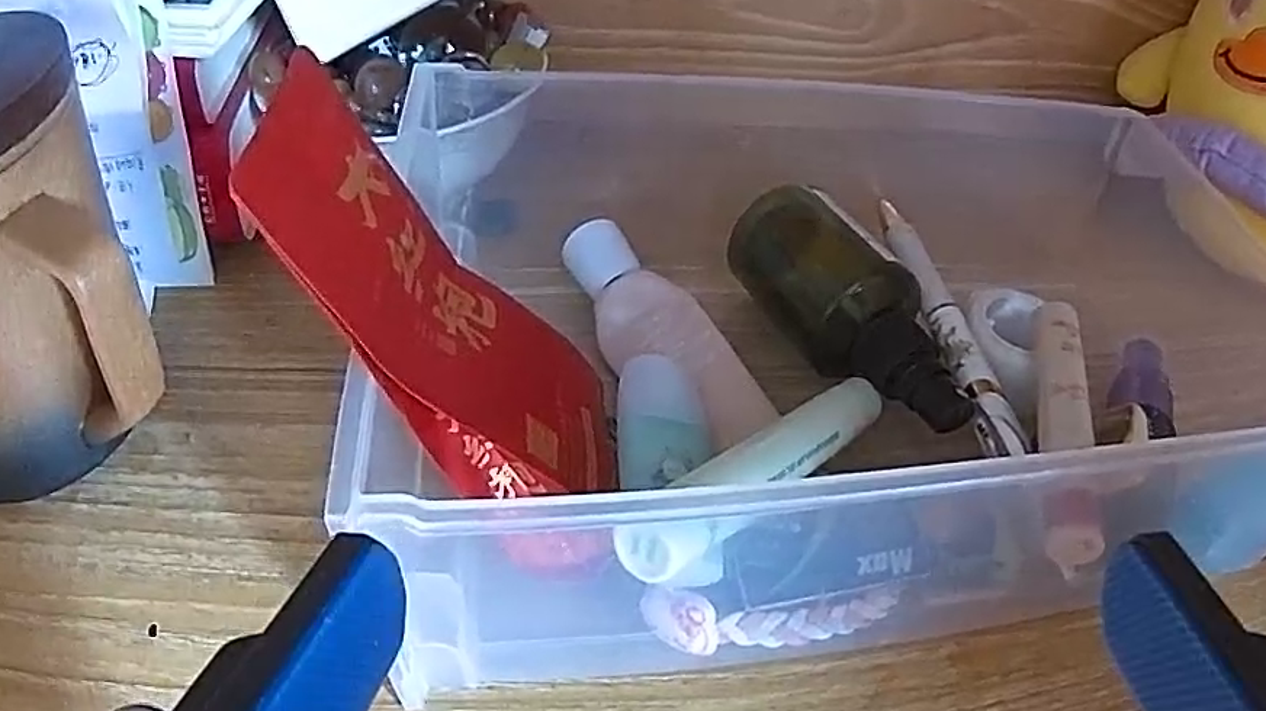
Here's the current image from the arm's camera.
### If the red packet @ (423,302) stays put and the dark green bottle @ (829,273) is nudged sideways toward it, is the dark green bottle @ (829,273) nudged right or left? Return JSON.
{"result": "left"}

### If a radar at the camera scanned the scene, which of the red packet @ (423,302) or the pink bottle @ (662,324) would give the shorter echo delay? Return JSON.
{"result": "the red packet"}

### If a scanner read the photo column by column starting from the right, which would it reach first: the dark green bottle @ (829,273) or the red packet @ (423,302)? Return JSON.
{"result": "the dark green bottle"}

### Would the red packet @ (423,302) need a longer hook than the pink bottle @ (662,324) to pull it in to the camera? Return JSON.
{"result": "no"}

